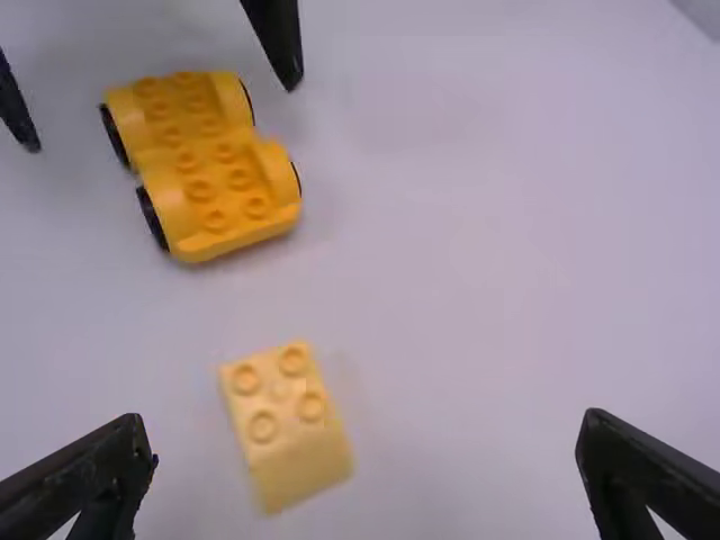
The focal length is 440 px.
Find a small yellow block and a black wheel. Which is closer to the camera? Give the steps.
Small yellow block: pixel (288, 426), depth: about 13.9 cm
Black wheel: pixel (146, 205), depth: about 16.5 cm
Depths: 13.9 < 16.5
Answer: small yellow block
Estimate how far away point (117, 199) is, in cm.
19.1
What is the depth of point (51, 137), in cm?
20.0
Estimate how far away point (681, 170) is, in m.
0.280
